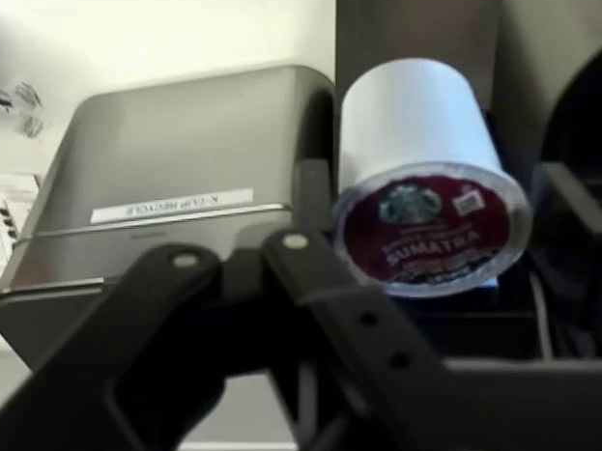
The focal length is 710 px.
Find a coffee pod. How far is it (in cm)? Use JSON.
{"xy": [433, 211], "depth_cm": 16.4}
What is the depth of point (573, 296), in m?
0.140
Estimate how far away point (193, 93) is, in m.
0.595
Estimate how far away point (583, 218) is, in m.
0.136
